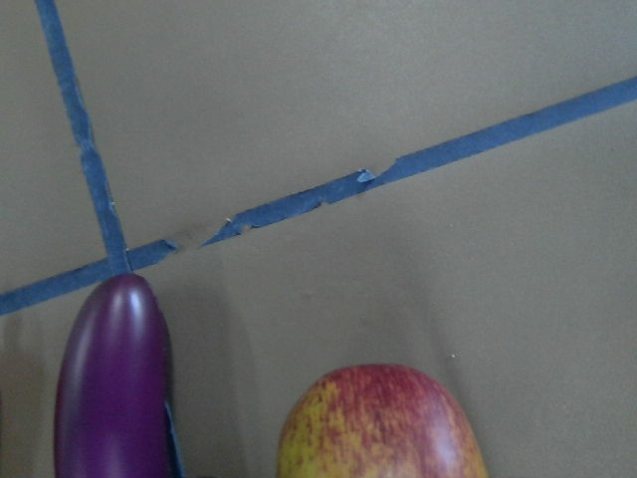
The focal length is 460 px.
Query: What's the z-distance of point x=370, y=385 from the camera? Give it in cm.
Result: Looking through the camera, point x=370, y=385 is about 15.4 centimeters away.
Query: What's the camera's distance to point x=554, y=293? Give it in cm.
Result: From where the picture was taken, point x=554, y=293 is about 20.4 centimeters away.
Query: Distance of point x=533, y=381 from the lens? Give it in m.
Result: Seen from the camera, point x=533, y=381 lies at a depth of 0.201 meters.
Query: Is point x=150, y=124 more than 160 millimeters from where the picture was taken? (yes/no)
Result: Yes.
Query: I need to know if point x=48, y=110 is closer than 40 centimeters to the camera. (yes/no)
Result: Yes.
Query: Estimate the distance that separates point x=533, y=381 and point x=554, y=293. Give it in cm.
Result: Going straight from point x=533, y=381 to point x=554, y=293 covers 4.0 centimeters.
